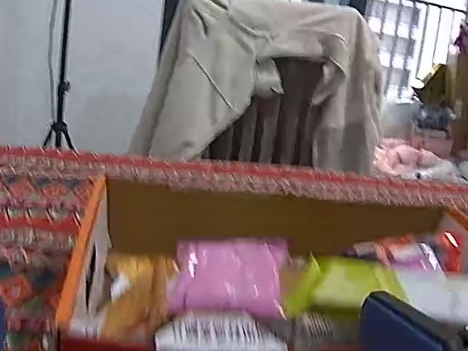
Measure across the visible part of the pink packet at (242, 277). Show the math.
Real span ~ 6.2 cm
Edges: (177, 275), (279, 279)
Span in the image = sqrt((279 - 177)**2 + (279 - 275)**2) = 102 px
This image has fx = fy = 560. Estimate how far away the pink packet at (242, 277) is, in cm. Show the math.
Depth = focal length * real span / span in the image = 560 * 6.2 / 102 = 34.0 cm
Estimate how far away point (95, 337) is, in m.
0.25
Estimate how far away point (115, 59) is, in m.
1.91
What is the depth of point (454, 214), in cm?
47.3
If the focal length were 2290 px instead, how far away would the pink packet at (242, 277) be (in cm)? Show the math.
Depth = focal length * real span / span in the image = 2290 * 6.2 / 102 = 139.2 cm
